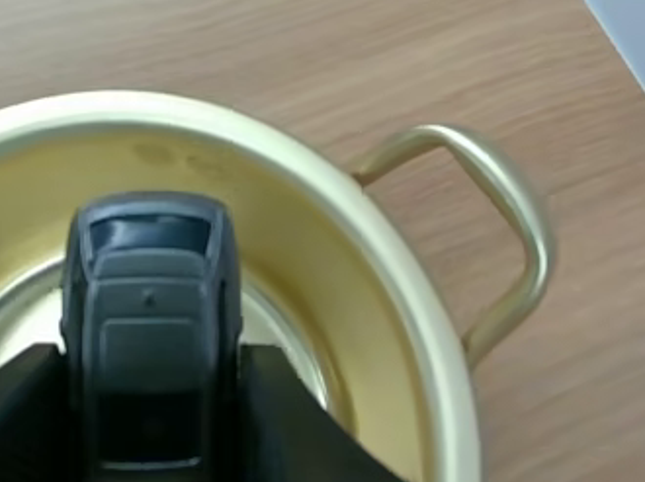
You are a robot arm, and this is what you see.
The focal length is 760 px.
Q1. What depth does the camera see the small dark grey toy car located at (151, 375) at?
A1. 4.2 in from the camera.

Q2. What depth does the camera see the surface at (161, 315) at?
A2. 4.2 in from the camera.

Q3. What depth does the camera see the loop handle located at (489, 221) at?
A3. 10.8 in from the camera.

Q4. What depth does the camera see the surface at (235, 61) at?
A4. 11.0 in from the camera.

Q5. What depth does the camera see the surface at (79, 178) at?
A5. 8.0 in from the camera.

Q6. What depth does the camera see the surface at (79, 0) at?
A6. 10.9 in from the camera.

